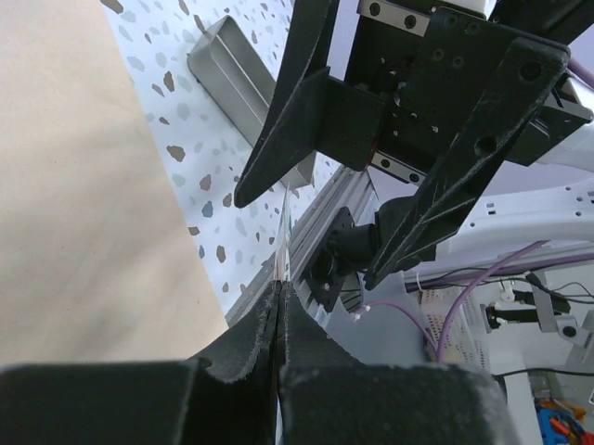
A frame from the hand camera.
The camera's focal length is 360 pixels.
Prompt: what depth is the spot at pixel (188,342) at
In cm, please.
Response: 27.4 centimetres

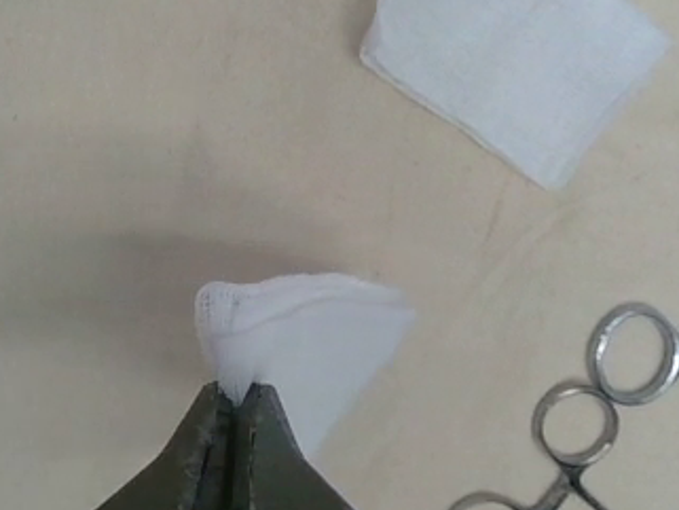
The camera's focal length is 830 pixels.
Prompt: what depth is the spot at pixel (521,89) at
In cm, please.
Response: 20.5 centimetres

